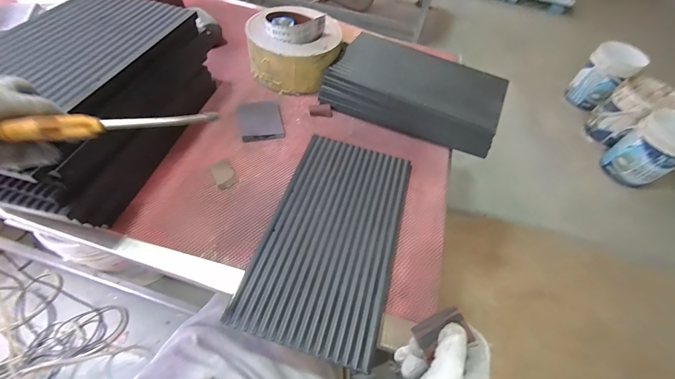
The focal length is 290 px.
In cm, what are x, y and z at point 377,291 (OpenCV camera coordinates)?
(6.9, 17.4, 50.2)

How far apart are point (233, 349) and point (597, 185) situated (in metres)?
2.062

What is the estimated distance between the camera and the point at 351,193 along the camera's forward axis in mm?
620

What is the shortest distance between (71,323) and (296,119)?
3.845ft

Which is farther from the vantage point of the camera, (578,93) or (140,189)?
(578,93)

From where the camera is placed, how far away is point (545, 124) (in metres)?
1.854

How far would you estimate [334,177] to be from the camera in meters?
0.640

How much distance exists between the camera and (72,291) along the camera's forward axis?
1143mm

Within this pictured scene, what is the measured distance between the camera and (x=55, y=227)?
0.506m

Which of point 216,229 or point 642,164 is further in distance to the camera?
point 642,164

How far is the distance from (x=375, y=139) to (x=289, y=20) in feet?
1.383

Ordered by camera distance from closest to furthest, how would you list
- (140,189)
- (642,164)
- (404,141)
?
(140,189), (404,141), (642,164)

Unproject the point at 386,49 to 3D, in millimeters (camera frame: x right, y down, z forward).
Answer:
(149, -431, 904)

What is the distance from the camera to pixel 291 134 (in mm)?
714

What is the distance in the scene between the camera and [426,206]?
0.630 metres

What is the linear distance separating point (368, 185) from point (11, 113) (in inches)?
20.51

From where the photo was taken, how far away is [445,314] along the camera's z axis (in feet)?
1.031

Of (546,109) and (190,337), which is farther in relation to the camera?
(546,109)

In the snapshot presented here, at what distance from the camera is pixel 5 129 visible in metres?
0.243

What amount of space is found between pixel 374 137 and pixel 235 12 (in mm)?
737

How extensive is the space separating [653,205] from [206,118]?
7.892 feet

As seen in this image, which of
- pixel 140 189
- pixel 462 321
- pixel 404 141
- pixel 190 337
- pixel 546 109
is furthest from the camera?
pixel 546 109

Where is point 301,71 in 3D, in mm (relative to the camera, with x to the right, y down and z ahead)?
(-91, -302, 749)
